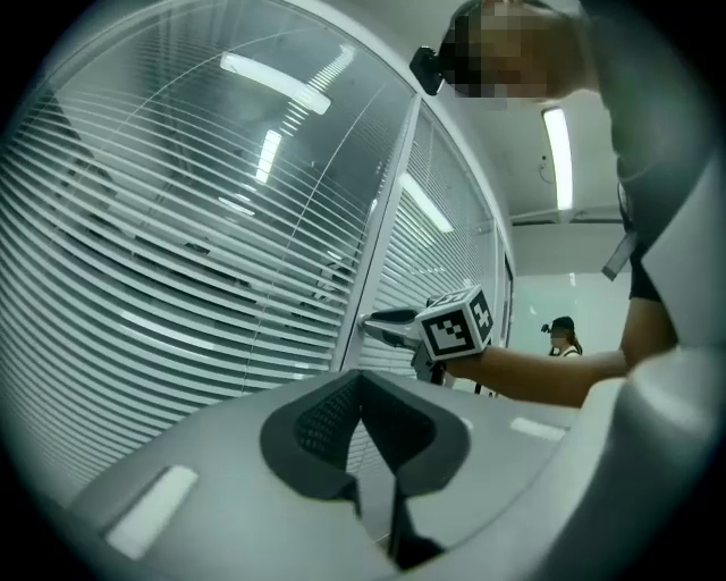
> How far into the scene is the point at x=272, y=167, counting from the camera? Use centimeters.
25.6
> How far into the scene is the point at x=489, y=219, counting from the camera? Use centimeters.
125.5
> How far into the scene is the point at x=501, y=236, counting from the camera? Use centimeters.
162.1
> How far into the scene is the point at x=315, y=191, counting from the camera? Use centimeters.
31.2
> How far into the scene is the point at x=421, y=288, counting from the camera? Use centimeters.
52.4
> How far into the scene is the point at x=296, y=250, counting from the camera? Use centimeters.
29.2
